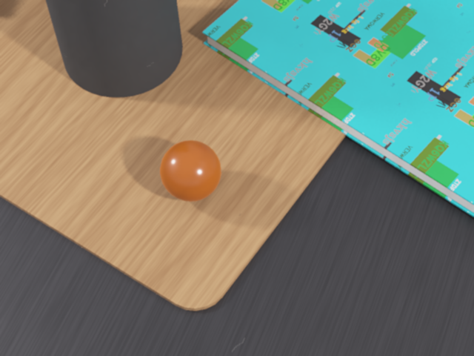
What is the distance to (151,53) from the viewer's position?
0.513 m

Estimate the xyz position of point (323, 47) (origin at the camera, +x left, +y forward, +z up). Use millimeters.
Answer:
(-48, 534, 72)

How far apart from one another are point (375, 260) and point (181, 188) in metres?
0.101

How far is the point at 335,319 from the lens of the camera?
456mm

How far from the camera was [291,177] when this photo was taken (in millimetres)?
499

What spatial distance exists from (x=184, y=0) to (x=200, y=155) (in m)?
0.138

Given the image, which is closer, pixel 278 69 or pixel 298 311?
pixel 298 311

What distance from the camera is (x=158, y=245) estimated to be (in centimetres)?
47.9

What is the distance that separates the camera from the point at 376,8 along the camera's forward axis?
1.800ft

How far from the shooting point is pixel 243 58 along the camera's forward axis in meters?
0.532

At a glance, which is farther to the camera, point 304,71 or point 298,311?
point 304,71

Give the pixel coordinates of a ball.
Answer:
(190, 170)

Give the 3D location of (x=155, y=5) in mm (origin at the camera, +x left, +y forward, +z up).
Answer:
(41, 491, 88)

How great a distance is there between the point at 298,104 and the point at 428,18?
3.59 inches

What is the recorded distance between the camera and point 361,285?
1.527 feet

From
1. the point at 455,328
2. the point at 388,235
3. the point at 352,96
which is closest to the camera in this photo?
the point at 455,328

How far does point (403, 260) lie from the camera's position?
47.2 cm

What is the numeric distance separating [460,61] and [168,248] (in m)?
0.189
